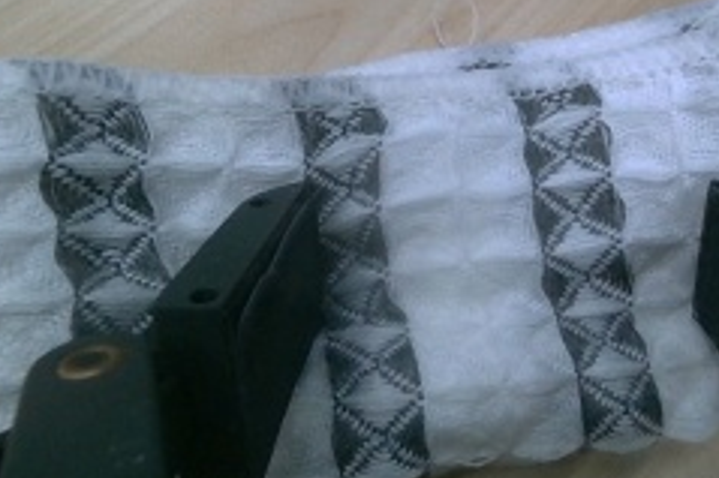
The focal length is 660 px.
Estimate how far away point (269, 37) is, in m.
0.143
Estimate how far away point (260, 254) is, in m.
0.075
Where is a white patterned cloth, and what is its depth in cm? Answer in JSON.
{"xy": [512, 163], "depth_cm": 9.8}
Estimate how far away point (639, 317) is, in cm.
9.6
